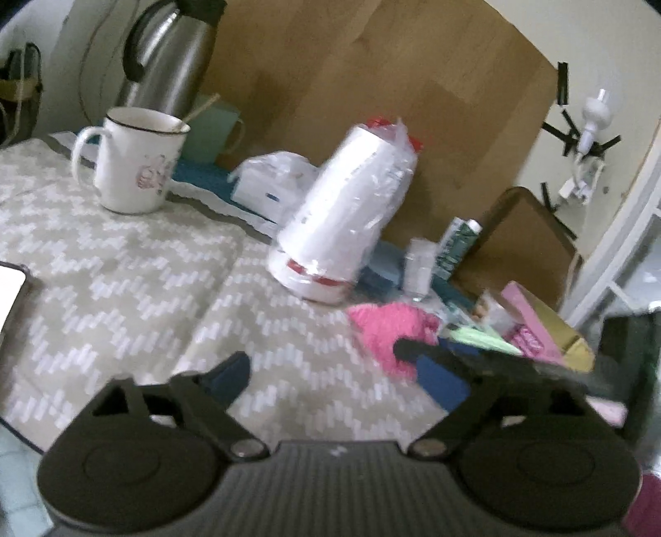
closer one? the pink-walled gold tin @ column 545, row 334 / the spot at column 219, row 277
The spot at column 219, row 277 is closest.

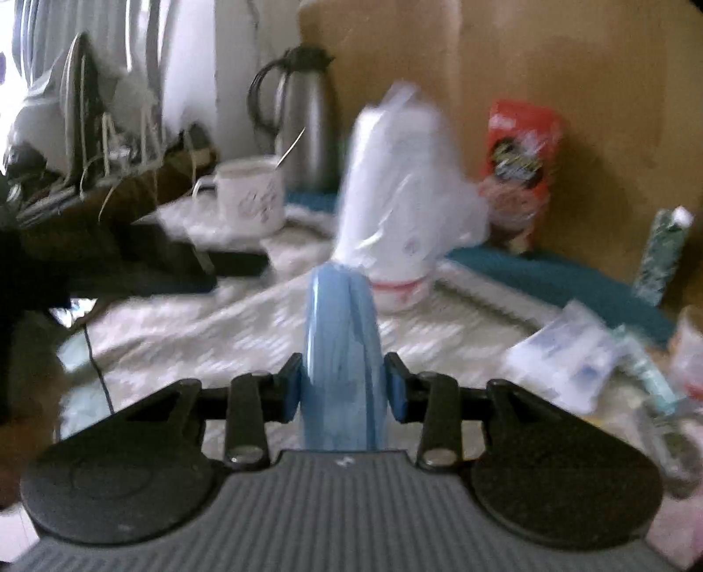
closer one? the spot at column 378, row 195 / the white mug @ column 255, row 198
The spot at column 378, row 195 is closest.

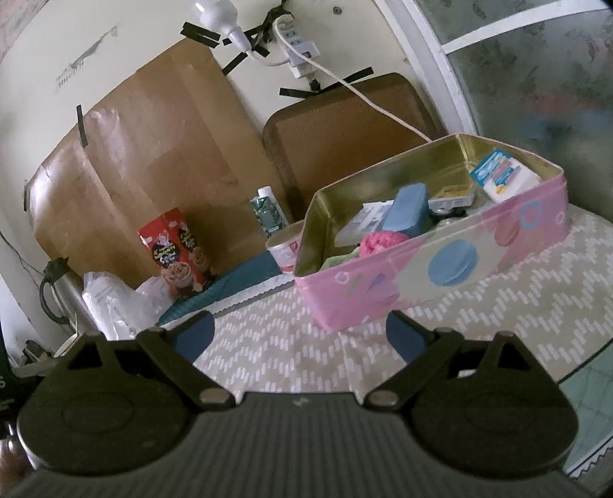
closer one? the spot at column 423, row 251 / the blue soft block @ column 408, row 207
The spot at column 423, row 251 is closest.

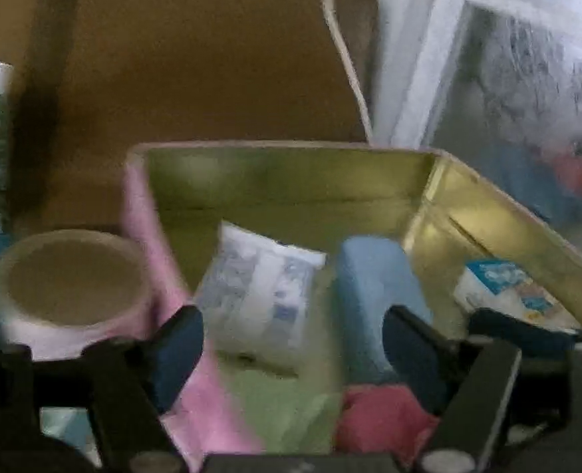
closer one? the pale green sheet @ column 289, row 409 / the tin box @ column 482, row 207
The pale green sheet is closest.

